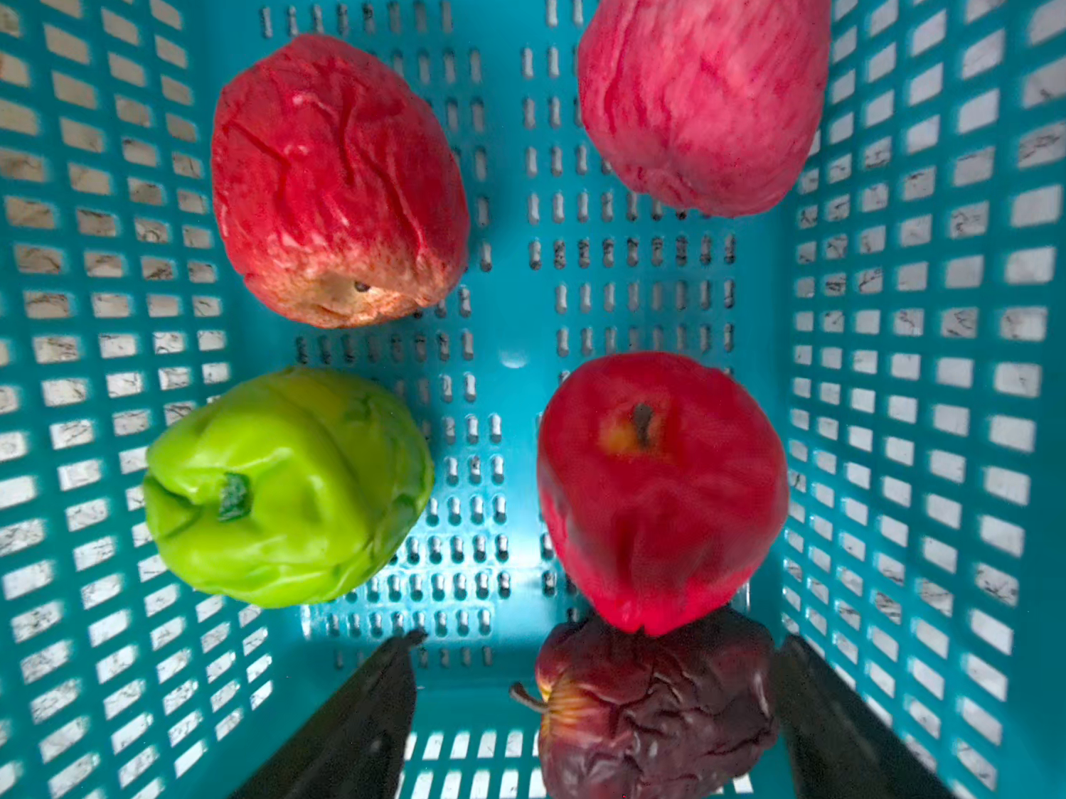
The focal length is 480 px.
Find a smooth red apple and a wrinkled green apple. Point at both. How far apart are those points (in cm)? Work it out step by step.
Smooth red apple: pixel (658, 495), depth ≈ 11.6 cm
Wrinkled green apple: pixel (282, 487), depth ≈ 12.9 cm
Offset in the image plane ≈ 10.0 cm
Depth offset = 12.9 - 11.6 = 1.3 cm
Distance = √(offset in the image plane² + depth offset²) = √(10.0² + 1.3²) = 10.1 cm
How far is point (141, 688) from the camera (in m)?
0.145
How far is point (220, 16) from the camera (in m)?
0.167
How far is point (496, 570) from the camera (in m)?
0.194
